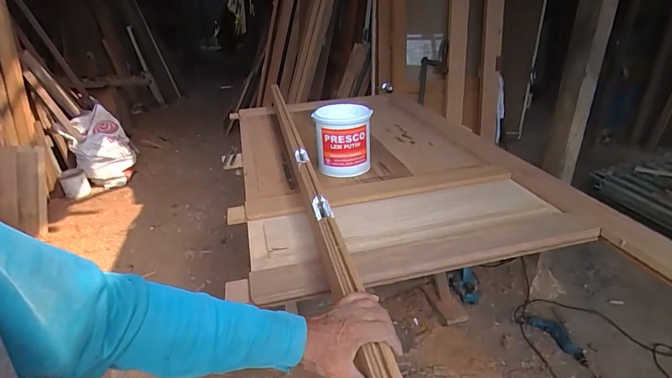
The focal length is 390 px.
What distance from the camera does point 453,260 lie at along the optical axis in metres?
0.827

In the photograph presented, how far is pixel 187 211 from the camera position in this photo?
270.5 cm

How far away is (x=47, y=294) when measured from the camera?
0.986 feet

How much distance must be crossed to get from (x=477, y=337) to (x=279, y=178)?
1.130 meters

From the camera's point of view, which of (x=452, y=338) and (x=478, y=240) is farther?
(x=452, y=338)

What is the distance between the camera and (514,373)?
5.015ft

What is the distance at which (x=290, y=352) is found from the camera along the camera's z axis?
47.4cm

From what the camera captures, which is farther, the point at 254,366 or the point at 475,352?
the point at 475,352

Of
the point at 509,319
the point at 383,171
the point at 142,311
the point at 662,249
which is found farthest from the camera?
the point at 509,319

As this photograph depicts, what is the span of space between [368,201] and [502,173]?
44.7cm

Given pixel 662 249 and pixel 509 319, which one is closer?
pixel 662 249

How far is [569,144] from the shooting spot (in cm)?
173.4

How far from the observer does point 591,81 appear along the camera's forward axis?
171.1 centimetres

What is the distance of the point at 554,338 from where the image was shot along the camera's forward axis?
171.9cm

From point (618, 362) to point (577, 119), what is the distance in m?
1.072

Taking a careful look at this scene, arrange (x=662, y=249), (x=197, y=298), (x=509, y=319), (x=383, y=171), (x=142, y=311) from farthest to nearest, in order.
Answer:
(x=509, y=319) → (x=383, y=171) → (x=662, y=249) → (x=197, y=298) → (x=142, y=311)

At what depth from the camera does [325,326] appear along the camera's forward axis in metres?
0.496

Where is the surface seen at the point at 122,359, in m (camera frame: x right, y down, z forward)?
(-0.225, 0.180, 0.407)

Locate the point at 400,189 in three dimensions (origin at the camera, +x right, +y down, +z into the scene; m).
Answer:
(0.187, 0.002, 1.122)

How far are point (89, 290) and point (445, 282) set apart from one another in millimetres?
1825

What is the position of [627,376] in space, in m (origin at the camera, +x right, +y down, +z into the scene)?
(1.209, 0.776, 1.601)

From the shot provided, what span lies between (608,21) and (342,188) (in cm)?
143.4

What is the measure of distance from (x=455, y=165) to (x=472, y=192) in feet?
0.579
